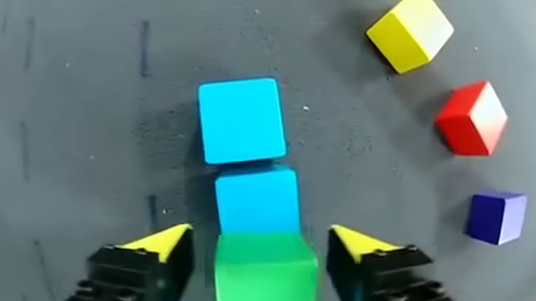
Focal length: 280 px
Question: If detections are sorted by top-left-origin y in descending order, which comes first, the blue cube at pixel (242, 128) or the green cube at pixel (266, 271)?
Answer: the green cube

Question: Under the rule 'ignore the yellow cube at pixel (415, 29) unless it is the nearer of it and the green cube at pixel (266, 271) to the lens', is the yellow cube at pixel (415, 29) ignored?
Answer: yes

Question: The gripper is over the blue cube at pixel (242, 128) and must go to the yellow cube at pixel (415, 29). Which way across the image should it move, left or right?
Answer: right

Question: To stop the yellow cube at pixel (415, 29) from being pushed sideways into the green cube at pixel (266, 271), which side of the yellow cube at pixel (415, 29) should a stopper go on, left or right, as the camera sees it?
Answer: left

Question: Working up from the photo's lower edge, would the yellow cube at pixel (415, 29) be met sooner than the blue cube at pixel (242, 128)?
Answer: no

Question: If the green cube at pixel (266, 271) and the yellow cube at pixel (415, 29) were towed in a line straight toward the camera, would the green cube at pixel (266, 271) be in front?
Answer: yes

